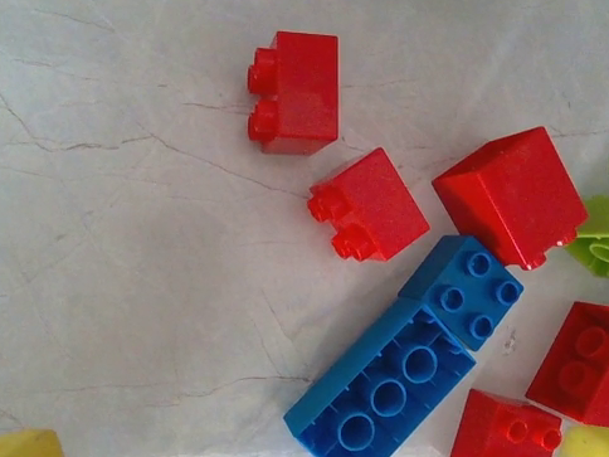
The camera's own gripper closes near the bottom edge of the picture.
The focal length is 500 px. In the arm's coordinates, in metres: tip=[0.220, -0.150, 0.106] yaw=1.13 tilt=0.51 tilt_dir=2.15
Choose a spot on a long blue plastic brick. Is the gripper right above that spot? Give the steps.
Long blue plastic brick: at (383, 398)
Going straight down, the gripper lands at: (238, 359)
Offset right in the picture ≈ 0.048 m
Offset up in the picture ≈ -0.014 m
Picture right, in the arm's axes = (cos(yaw), sin(yaw)) = (cos(1.13), sin(1.13)) = (0.427, 0.904)
Picture up, in the arm's axes = (-sin(yaw), cos(yaw)) = (-0.904, 0.427)
Move = offset right × picture right + offset up × picture up = 0.048 × (0.427, 0.904) + (-0.014) × (-0.904, 0.427) = (0.033, 0.037) m
New position = tip + move = (0.220, -0.150) + (0.033, 0.037) = (0.253, -0.113) m
Distance to move = √(0.033² + 0.037²) = 0.050 m
Lined up (within 0.02 m)? 0.050 ≥ 0.02, so no
